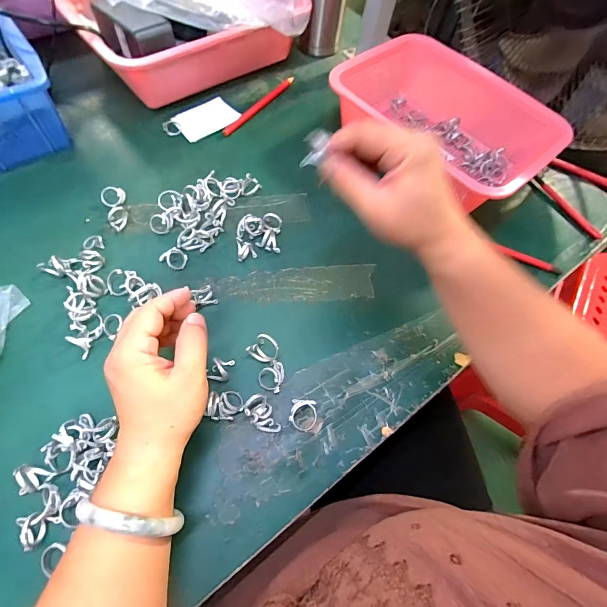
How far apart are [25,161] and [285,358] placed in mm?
395

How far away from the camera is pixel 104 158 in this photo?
17.33 inches

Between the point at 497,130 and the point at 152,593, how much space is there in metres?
0.616

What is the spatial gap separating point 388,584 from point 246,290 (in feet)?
0.879

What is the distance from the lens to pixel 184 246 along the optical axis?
0.383m

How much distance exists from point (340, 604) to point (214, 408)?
164 mm

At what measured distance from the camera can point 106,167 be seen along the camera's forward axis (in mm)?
434

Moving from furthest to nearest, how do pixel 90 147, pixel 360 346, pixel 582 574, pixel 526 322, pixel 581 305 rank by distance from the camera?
pixel 581 305
pixel 90 147
pixel 360 346
pixel 526 322
pixel 582 574

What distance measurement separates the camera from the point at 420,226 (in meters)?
0.248

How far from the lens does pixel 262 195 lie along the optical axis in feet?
1.427

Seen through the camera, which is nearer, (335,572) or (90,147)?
(335,572)

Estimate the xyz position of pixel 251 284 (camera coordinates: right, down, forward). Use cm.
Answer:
(-5.6, -2.0, 37.7)

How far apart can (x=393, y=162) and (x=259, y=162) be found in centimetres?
26.8

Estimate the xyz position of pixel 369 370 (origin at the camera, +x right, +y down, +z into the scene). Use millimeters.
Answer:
(65, 66, 344)

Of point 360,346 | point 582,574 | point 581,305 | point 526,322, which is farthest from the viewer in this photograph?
point 581,305

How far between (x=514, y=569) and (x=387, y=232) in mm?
215

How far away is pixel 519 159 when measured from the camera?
1.559 ft

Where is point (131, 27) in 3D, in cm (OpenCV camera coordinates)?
(-20.3, -32.4, 41.3)

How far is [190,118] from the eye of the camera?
0.481 meters

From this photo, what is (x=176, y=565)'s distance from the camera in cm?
25.9

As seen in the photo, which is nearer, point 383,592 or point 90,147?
point 383,592

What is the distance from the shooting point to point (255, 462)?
0.299 meters

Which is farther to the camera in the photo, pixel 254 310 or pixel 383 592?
pixel 254 310
